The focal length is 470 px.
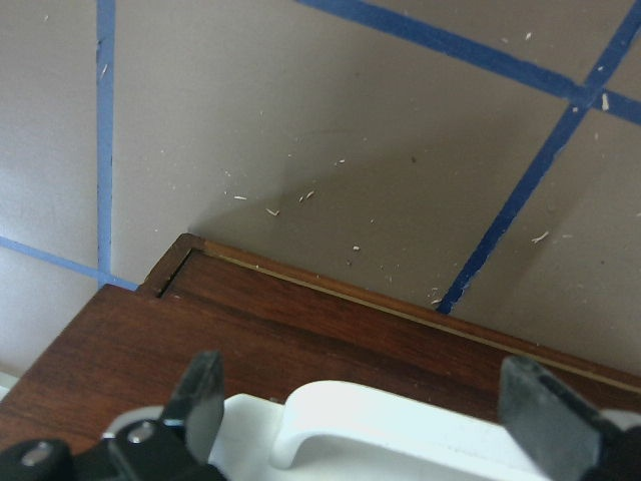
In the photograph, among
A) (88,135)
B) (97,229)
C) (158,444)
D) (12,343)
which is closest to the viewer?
(158,444)

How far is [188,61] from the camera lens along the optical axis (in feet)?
0.815

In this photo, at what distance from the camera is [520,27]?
0.211 metres

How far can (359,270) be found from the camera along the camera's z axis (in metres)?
0.309

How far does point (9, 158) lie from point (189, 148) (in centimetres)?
13.2

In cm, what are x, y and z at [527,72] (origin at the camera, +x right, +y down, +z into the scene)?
(9.4, -7.9, 22.1)

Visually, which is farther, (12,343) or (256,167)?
(12,343)

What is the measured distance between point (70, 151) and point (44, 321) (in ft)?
0.607

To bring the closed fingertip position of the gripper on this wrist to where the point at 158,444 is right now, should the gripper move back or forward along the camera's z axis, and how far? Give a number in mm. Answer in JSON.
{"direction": "back", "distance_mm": 66}

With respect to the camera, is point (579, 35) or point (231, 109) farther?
point (231, 109)

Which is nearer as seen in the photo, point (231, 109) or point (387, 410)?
point (387, 410)

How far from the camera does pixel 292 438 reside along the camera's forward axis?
149 millimetres

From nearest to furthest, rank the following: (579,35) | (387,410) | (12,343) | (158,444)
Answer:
(158,444)
(387,410)
(579,35)
(12,343)

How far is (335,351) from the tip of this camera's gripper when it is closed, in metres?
0.114

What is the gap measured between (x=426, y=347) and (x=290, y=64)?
183mm

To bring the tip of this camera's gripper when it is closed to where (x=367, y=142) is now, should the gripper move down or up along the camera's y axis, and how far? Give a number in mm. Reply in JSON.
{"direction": "up", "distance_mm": 91}

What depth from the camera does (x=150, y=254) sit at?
334mm

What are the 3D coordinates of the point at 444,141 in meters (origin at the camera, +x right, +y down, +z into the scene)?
(0.061, -0.052, 0.247)

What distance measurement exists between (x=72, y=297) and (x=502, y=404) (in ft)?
1.150

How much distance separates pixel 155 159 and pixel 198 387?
0.202 meters

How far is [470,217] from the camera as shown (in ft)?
0.888

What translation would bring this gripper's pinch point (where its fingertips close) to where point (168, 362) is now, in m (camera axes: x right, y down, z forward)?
(-0.091, 0.022, 0.073)

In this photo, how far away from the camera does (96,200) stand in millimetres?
315

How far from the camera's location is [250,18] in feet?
0.755

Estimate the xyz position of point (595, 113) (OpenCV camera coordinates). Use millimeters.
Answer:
(129, -61, 226)

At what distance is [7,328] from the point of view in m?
0.420

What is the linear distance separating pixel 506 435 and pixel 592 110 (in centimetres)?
16.1
